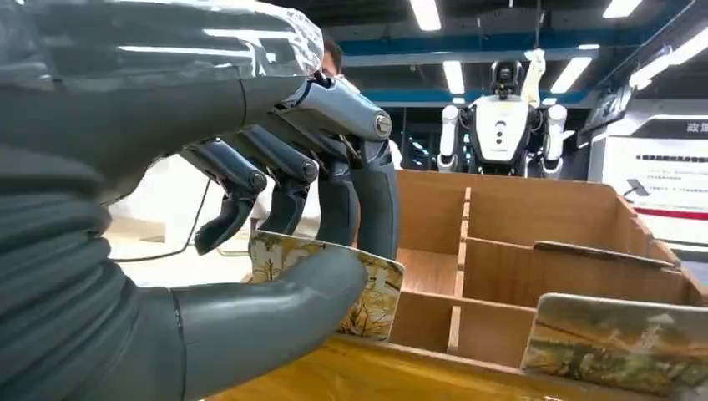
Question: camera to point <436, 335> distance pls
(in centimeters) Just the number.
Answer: 15.7

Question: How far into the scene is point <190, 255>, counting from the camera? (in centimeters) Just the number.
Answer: 51.5

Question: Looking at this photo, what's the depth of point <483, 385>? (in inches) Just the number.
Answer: 4.8

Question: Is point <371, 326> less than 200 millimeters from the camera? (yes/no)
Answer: Yes

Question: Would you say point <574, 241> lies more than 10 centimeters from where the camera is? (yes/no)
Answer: Yes

